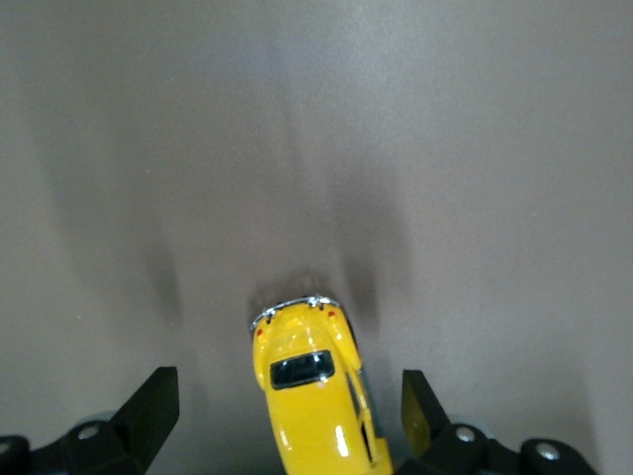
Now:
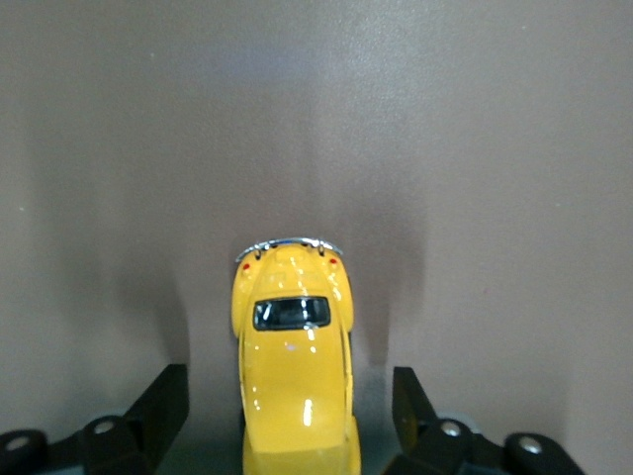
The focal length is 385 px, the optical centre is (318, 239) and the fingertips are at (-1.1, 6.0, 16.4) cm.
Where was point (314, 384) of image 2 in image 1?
[330, 427]
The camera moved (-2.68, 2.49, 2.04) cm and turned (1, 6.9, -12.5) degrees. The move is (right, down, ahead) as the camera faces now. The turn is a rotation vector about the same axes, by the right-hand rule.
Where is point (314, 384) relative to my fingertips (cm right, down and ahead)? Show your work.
Same point in image 1: (330, 427)
Lens distortion: small
Without the rotation = (330, 427) rotated by (-1, -6.9, 12.5) degrees = (241, 430)
Shift in x = 241 - 314 = -73 px
Pixels from centre = 241 - 318 = -77 px
Depth = (focal length * move right - pixels from centre * move ahead) / shift = (385 * (-2.68) - (-77) * 2.04) / (-73) = (-1031.8 - (-157.08)) / (-73) = -874.72 / (-73) = 12.0 cm
Right of the camera = (x - centre x) * depth / focal length = (314 - 318) * 12.0 / 385 = -0.1 cm
Down from the camera = (y - centre y) * depth / focal length = (384 - 239) * 12.0 / 385 = 4.5 cm
From the fingertips = (right, down, depth) - fingertips = (-0.1, 4.5, 12.0) - (-1.1, 6.0, 16.4) = (1.0, -1.5, -4.4) cm
If I closed now, would that point be between the fingertips? no
